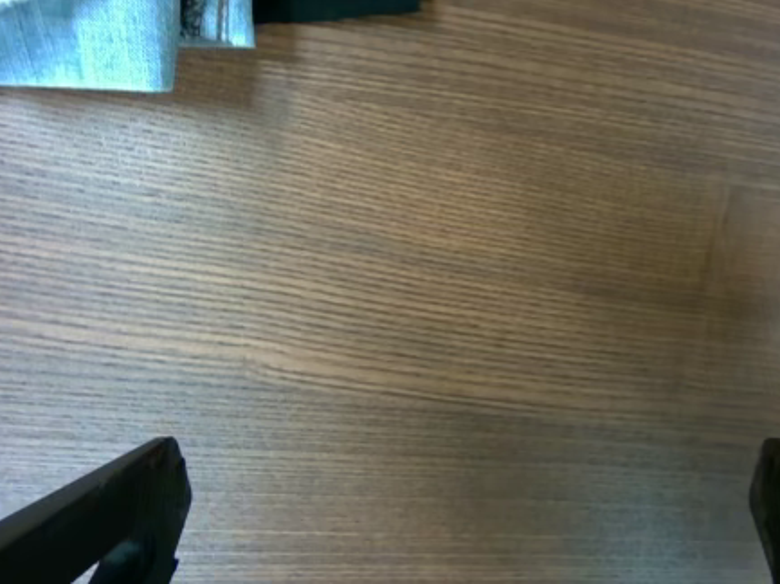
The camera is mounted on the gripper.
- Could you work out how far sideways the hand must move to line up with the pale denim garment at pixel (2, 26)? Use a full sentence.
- Measured sideways from the fingers, the position of the pale denim garment at pixel (2, 26) is 11.1 cm to the left.
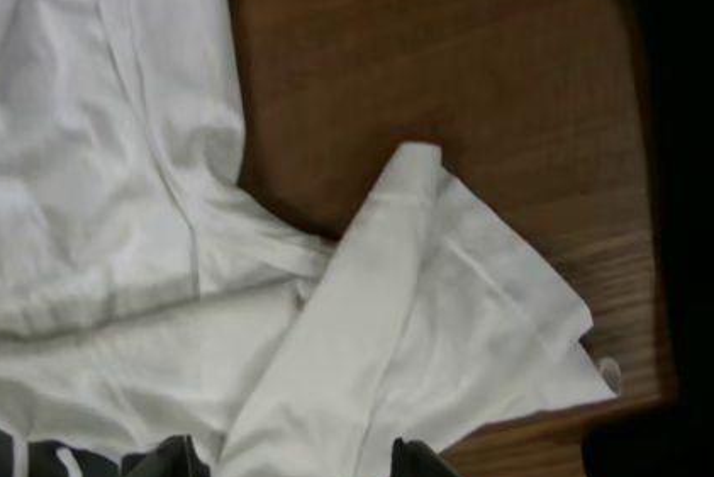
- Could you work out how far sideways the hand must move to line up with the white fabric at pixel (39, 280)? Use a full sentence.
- Measured sideways from the fingers, the position of the white fabric at pixel (39, 280) is 12.4 cm to the left.
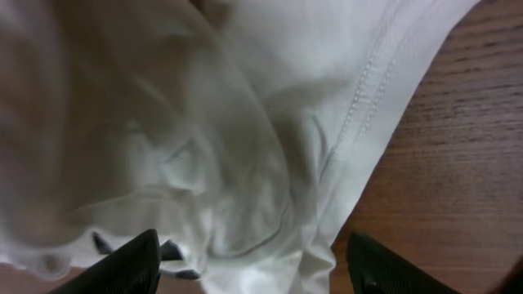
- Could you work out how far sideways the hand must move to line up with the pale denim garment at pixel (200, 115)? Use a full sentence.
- Measured sideways from the fingers, the position of the pale denim garment at pixel (200, 115) is 2.3 cm to the left.
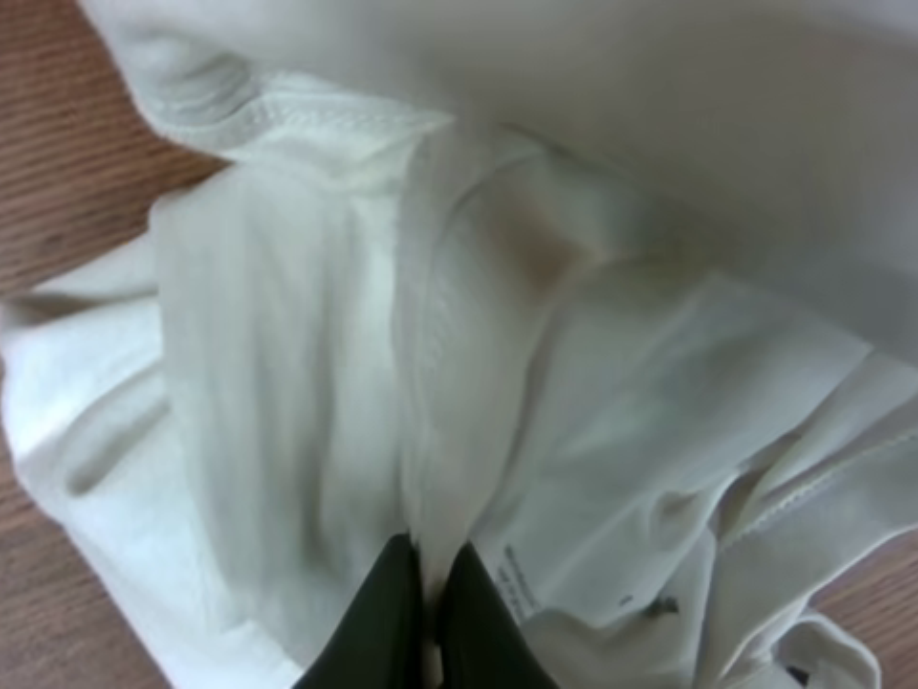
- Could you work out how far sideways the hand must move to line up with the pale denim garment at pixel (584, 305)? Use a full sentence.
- Measured sideways from the fingers, the position of the pale denim garment at pixel (584, 305) is 3.3 cm to the right.
